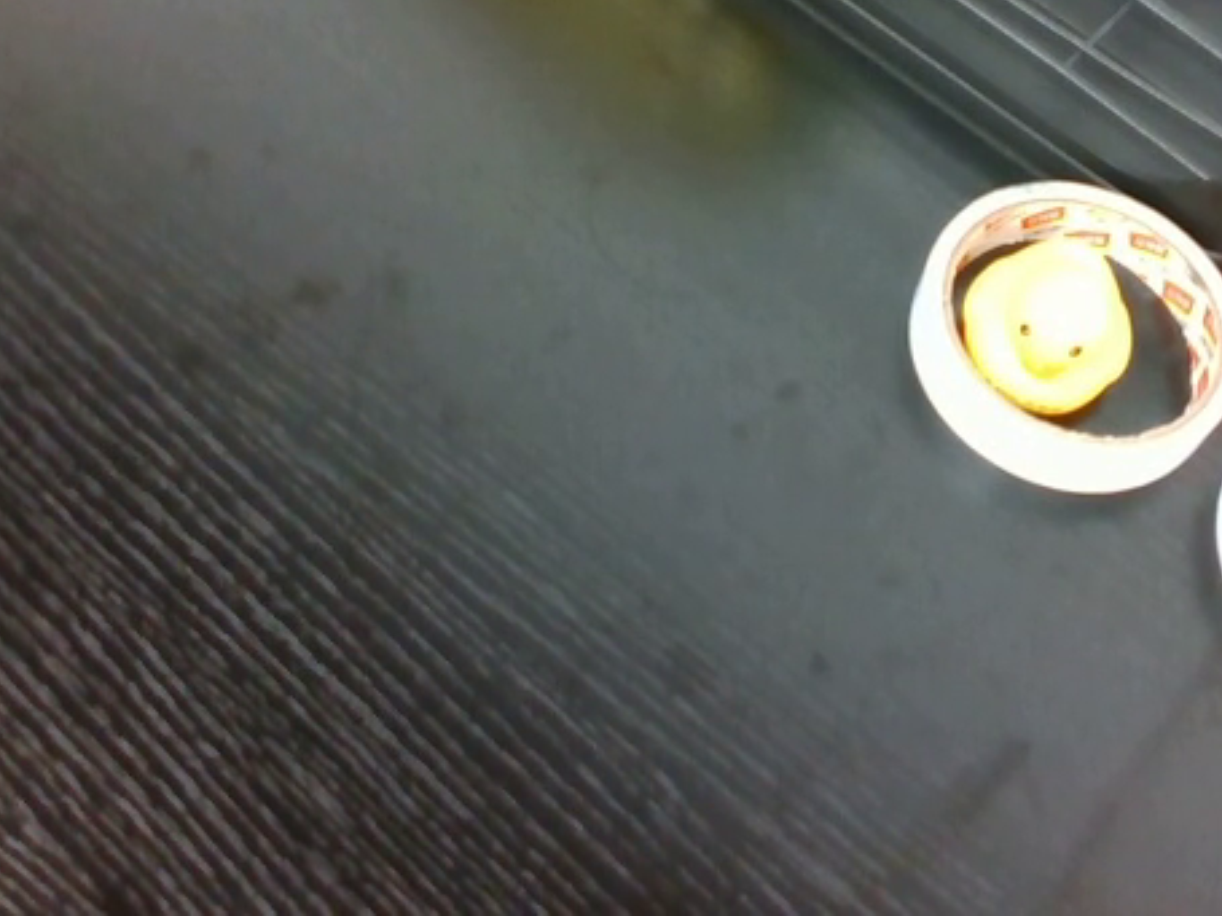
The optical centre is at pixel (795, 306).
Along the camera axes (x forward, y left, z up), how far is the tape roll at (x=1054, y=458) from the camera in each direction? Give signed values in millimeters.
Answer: (437, -69, -41)
